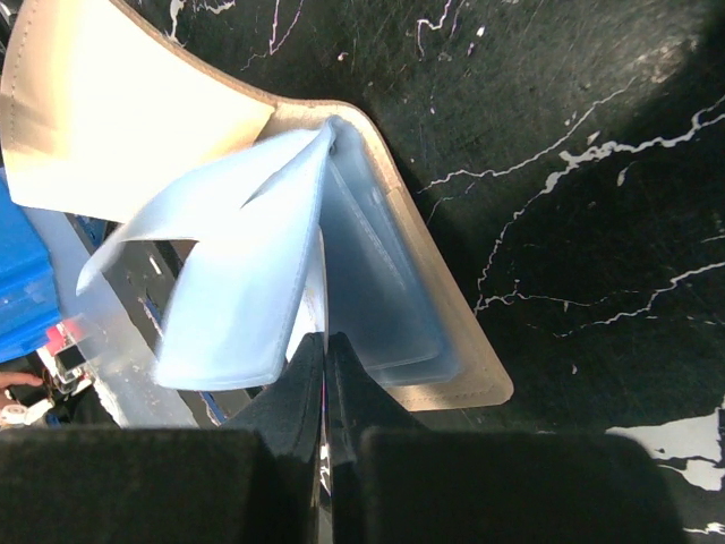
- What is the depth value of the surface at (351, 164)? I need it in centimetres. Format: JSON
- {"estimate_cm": 12.6}
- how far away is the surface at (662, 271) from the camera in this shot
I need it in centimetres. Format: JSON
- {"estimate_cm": 9.2}
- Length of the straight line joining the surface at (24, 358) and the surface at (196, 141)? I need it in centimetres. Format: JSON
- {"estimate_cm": 93.2}
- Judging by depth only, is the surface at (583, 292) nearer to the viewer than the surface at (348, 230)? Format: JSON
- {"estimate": true}
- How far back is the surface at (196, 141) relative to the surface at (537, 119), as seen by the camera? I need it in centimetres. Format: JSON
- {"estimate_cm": 4.9}
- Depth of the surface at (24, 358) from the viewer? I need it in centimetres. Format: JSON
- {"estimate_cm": 85.5}
